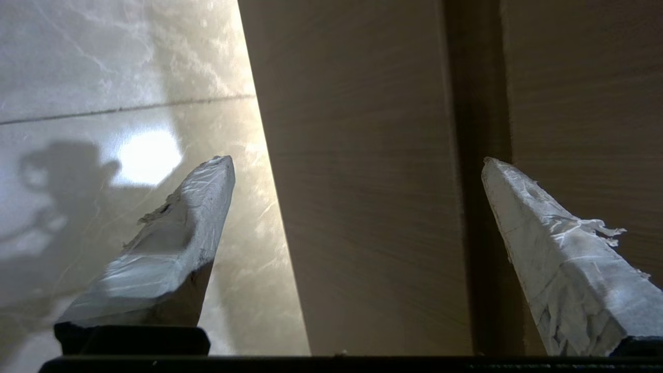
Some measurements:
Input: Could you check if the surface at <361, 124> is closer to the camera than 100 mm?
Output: No
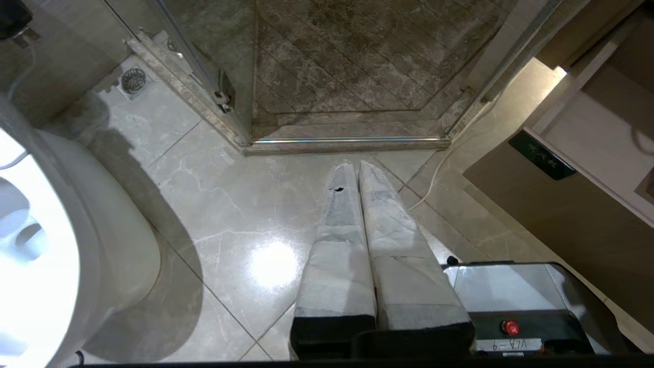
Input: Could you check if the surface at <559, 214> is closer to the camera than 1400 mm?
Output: Yes
